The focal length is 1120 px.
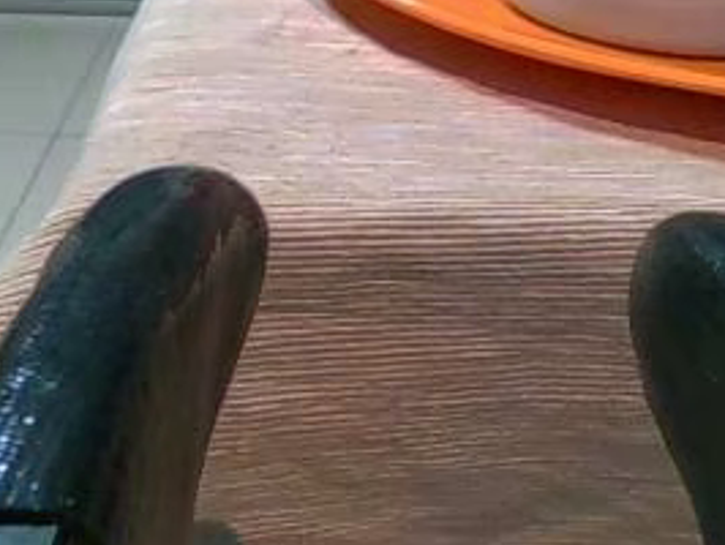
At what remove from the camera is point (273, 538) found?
0.21m

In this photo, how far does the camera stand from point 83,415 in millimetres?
67

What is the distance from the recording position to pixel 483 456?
20.5 centimetres

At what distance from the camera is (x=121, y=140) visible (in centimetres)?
20.2

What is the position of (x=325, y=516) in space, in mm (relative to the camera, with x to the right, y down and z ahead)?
(-7, 45, 209)

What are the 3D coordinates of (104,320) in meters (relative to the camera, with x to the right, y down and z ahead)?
(-0.017, 0.003, 0.075)

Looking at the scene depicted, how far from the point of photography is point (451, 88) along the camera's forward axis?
228mm

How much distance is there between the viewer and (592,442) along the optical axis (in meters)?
0.20

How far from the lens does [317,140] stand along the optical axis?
20.5 cm

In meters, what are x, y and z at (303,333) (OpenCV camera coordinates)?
(-0.010, 0.010, 0.192)

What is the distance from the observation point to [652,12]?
0.23 metres

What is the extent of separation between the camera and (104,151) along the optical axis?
20.0 cm

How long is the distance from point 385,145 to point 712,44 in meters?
0.08
